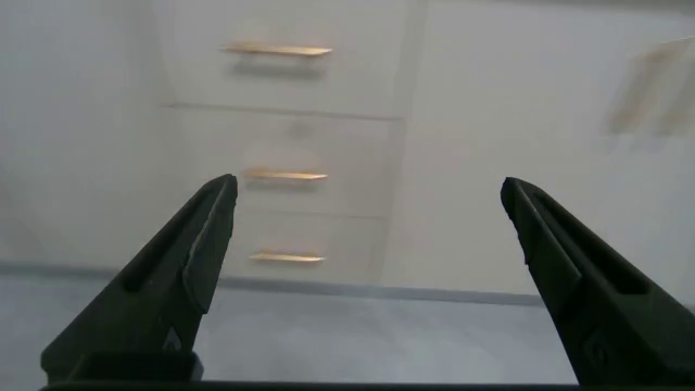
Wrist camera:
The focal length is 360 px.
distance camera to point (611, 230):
83.1 cm
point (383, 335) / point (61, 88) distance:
83.8 cm
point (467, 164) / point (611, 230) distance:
42.7 cm
